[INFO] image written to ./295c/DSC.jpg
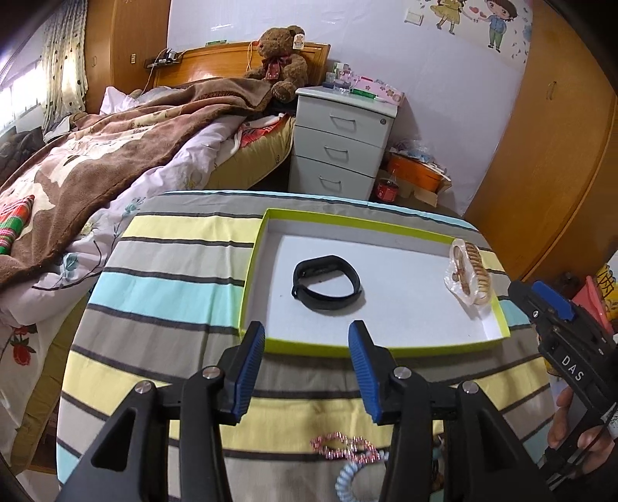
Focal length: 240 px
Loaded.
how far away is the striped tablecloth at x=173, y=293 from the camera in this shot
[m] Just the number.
0.204
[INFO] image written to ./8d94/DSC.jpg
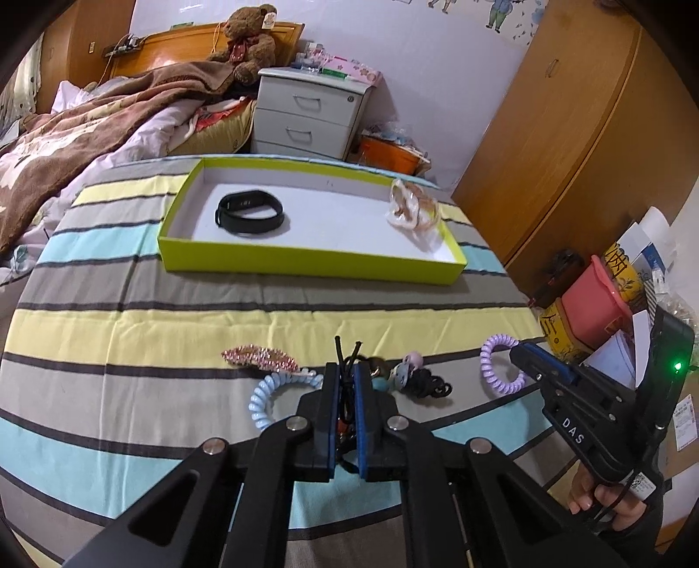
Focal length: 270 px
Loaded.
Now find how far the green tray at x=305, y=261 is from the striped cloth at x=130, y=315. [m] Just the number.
0.143
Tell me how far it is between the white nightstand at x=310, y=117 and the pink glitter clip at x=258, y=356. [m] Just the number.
0.958
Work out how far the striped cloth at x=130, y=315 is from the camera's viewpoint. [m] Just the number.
0.151
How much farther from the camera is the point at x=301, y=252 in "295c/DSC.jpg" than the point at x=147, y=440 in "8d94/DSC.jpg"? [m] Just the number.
0.149
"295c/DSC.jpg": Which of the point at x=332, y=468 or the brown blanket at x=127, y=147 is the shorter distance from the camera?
point at x=332, y=468
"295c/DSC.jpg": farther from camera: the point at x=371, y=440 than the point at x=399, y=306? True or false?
false
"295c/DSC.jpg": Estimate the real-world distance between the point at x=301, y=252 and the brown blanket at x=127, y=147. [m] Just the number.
0.774
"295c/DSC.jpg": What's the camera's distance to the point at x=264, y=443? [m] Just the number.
0.134
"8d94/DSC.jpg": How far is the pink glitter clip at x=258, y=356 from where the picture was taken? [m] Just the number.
0.162
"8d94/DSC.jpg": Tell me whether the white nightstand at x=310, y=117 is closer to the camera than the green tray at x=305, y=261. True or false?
false
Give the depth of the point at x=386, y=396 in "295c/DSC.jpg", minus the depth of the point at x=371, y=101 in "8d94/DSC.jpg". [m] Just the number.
-0.995
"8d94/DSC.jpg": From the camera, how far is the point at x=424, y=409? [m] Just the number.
0.176
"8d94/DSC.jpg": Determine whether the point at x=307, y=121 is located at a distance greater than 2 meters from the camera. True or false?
false
